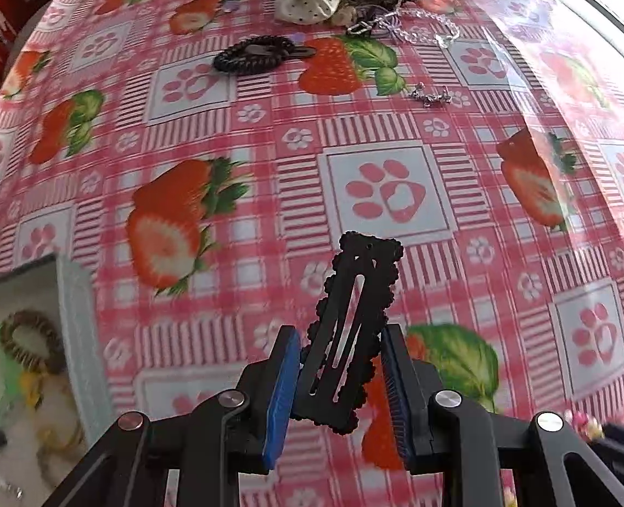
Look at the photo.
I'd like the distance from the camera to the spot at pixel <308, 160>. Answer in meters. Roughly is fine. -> 0.21 m.
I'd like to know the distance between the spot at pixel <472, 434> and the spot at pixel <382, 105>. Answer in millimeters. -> Roughly 217 mm in a straight line.
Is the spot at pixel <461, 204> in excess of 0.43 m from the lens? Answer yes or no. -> No.
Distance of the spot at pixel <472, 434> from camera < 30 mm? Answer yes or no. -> No.
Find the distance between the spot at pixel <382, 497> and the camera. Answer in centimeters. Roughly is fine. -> 14 cm, roughly.
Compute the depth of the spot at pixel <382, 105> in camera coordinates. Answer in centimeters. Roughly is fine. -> It's roughly 22 cm from the lens.
